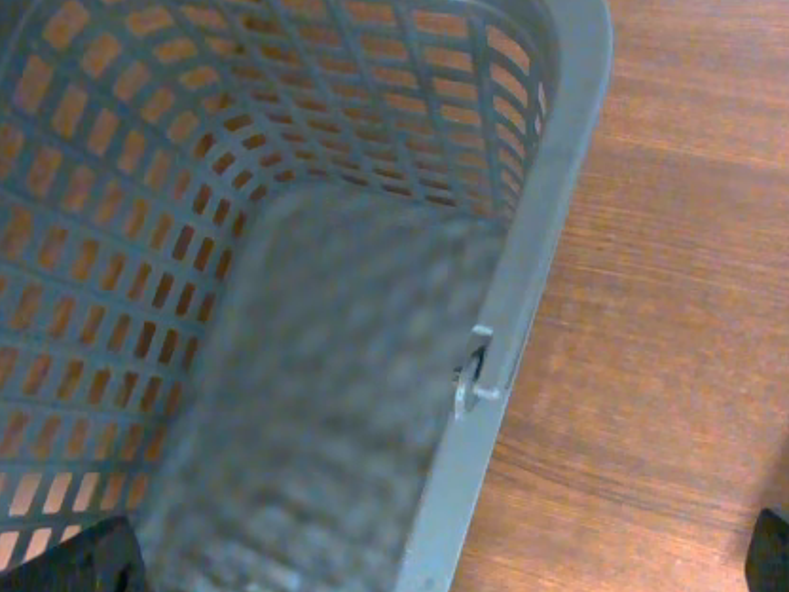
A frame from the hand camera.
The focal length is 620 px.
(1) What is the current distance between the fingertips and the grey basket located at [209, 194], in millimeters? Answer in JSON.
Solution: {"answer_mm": 423}
